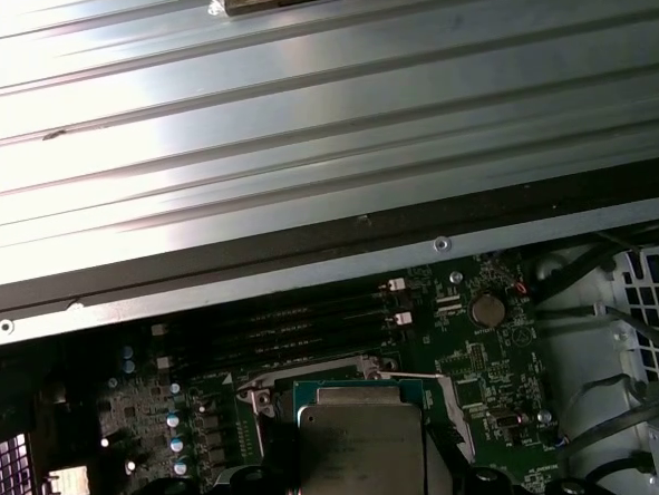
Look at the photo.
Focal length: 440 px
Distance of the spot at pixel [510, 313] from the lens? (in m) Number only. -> 0.277
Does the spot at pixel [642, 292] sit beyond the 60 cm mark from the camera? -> no
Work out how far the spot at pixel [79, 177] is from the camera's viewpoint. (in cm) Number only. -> 31.3
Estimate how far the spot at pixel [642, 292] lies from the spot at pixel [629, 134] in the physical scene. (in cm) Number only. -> 11.3
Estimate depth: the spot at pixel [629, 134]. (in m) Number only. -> 0.303
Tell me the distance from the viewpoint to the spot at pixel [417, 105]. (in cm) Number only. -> 31.0
